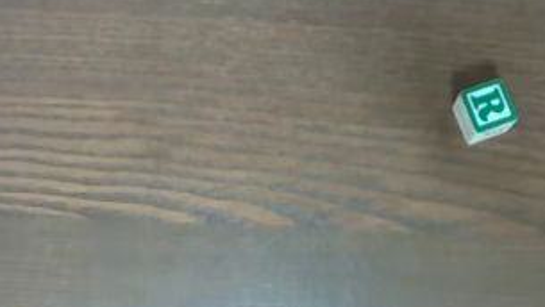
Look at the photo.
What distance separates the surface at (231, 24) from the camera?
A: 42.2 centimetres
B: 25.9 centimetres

A

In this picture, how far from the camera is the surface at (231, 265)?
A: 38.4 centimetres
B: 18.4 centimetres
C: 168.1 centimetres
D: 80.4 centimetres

A

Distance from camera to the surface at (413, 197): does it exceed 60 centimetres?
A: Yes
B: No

B

